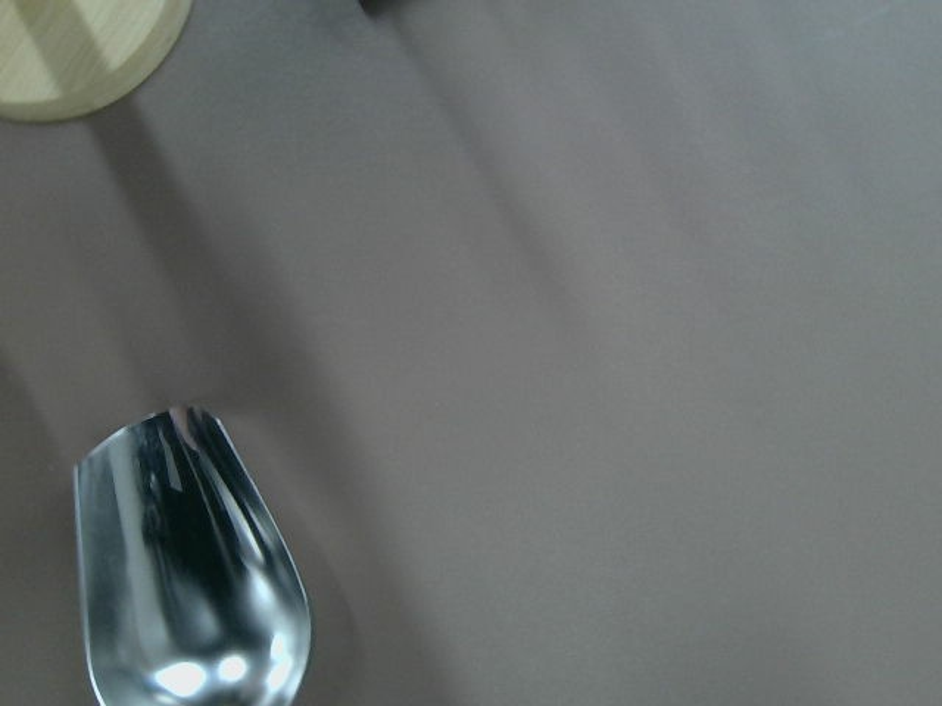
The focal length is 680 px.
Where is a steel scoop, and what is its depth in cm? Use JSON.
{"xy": [195, 602], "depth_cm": 28.4}
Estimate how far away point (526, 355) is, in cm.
31.1
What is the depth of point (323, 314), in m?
0.31
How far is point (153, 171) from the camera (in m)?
0.31
